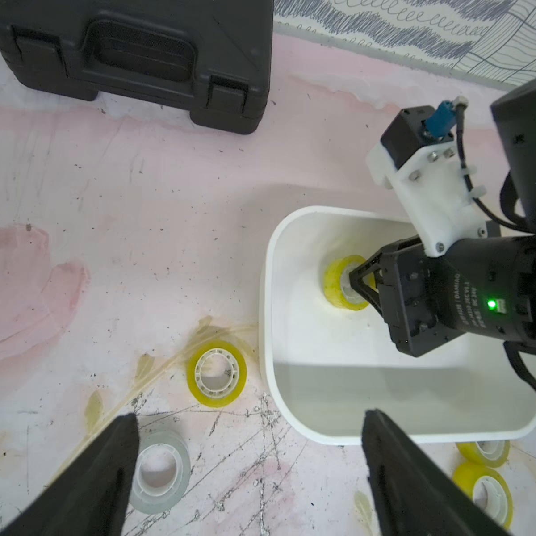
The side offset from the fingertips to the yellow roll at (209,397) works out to 3.2 cm left.
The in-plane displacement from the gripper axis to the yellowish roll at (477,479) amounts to 19.9 cm right and 19.1 cm down.
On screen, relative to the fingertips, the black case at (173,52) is higher.
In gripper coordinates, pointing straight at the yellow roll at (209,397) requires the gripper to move down.
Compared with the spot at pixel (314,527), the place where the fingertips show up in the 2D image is higher.
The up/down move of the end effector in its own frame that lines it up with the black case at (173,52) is 12.3 cm up.
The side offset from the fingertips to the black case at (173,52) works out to 7.1 cm left.
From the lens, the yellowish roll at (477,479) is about 26.4 cm away.
